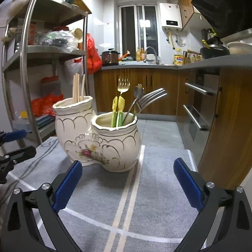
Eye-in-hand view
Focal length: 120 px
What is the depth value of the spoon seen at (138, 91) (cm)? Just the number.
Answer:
22.4
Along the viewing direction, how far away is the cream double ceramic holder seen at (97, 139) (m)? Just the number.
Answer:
0.192
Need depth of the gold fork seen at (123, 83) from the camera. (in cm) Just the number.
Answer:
25.7
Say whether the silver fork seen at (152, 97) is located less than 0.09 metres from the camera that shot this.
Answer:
no
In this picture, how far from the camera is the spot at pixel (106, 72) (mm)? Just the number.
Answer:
1546
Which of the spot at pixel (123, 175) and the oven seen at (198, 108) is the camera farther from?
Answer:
oven seen at (198, 108)
